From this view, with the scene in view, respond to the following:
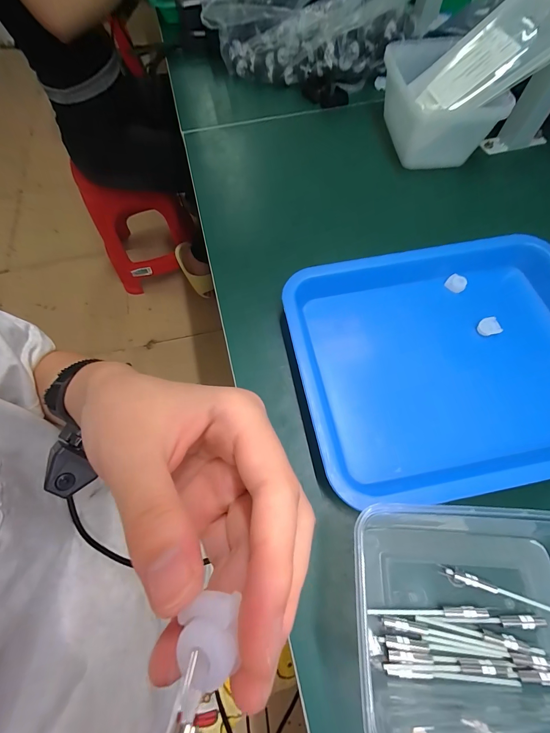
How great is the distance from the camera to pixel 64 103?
690 millimetres

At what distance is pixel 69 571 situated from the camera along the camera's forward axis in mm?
286

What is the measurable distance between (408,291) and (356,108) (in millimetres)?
369

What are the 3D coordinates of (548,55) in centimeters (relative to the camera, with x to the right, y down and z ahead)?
(28.6, -32.5, 32.0)

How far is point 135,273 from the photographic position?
114.3cm

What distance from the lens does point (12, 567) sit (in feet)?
0.707

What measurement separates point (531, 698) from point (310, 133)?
657mm

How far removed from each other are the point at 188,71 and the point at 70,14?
29.6cm

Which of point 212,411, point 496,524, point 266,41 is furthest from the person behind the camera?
point 266,41

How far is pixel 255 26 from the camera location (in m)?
0.498

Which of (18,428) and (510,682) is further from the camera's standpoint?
(18,428)

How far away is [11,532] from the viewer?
0.217 meters

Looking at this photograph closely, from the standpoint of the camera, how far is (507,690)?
0.191m

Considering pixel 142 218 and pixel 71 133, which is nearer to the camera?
pixel 71 133

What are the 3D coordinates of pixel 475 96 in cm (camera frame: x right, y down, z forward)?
(22.9, -30.8, 34.9)

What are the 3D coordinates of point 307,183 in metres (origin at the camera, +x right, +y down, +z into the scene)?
(0.051, -0.289, 0.480)

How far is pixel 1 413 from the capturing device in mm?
234

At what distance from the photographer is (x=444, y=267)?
32.0cm

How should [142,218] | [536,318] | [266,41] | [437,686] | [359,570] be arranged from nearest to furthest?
[359,570] → [437,686] → [536,318] → [266,41] → [142,218]

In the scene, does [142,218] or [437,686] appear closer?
[437,686]

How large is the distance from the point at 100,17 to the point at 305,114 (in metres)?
0.498

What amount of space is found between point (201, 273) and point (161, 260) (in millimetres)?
151

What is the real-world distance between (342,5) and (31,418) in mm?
684
